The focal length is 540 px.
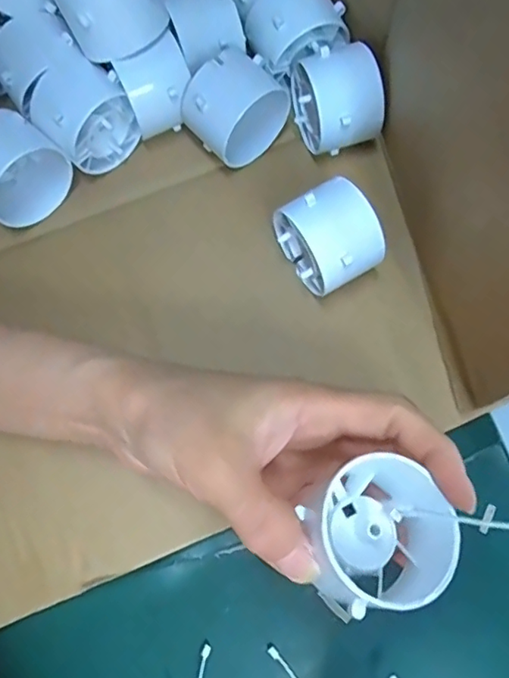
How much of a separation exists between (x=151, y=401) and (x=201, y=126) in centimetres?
16.3

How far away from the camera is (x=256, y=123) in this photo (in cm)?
28.7

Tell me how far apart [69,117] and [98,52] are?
0.04 m

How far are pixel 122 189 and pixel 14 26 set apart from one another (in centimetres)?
9.5

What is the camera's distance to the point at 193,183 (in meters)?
0.32

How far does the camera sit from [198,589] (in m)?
0.27

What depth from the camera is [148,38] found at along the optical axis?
0.27m

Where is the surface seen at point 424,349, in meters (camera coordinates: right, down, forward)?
(0.090, 0.006, 0.288)

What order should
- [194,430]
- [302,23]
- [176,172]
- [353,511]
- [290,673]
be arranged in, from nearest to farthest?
[194,430], [353,511], [290,673], [302,23], [176,172]

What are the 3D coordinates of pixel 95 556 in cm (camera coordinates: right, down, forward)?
(-7.6, 10.4, 25.9)

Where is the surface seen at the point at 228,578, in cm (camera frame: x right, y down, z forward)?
(-1.3, 11.9, 27.1)

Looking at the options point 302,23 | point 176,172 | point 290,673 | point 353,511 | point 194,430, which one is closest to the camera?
point 194,430

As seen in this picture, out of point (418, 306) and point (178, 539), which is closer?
point (178, 539)

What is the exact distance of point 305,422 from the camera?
0.20 metres

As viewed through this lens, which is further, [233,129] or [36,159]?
[36,159]

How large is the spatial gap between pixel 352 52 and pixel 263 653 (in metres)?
0.30

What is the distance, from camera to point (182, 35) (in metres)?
0.28

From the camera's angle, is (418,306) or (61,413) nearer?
(61,413)

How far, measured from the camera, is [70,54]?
0.931 feet

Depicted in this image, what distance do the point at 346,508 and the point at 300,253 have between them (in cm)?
13.5

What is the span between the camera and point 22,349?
0.744 feet

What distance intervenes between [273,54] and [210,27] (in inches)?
1.43

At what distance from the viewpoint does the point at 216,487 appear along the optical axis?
182 mm
